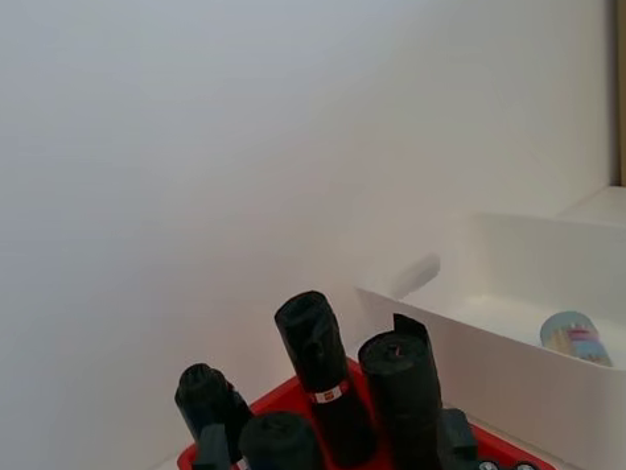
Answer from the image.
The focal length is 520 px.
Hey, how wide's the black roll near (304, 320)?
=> 0.038 m
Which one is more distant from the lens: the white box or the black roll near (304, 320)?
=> the white box
